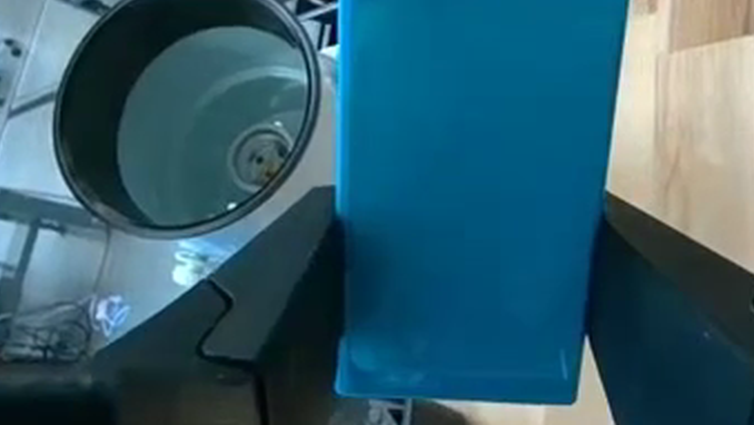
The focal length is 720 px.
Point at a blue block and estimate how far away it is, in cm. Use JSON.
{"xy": [479, 34], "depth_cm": 8.4}
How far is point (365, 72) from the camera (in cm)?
8.5
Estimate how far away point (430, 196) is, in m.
0.088
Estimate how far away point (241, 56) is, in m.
0.345
